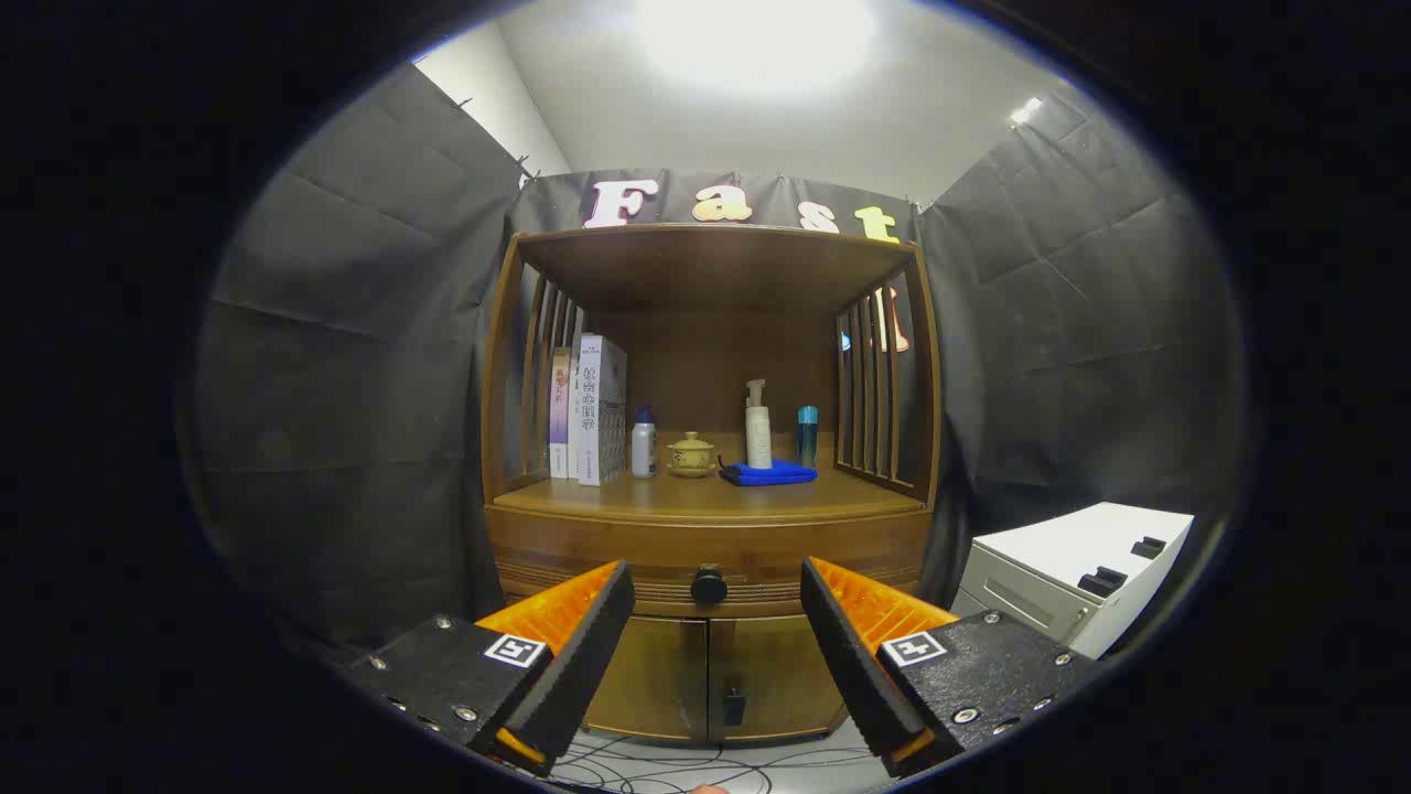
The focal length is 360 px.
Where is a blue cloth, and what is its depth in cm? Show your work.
Pixel: (786, 472)
Edges: (721, 476), (814, 469)
Span in the image = √((814 - 721)² + (476 - 469)²) = 93 px
Physical span ≈ 15.4 cm
Distance = focal length × physical span / span in the image = 360 × 15.4 / 93 = 59.6 cm
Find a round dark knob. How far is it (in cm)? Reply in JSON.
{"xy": [708, 586], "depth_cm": 32.0}
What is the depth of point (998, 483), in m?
0.853
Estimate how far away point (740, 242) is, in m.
0.432
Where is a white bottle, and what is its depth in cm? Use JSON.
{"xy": [756, 415], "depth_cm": 65.1}
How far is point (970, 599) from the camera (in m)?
0.452
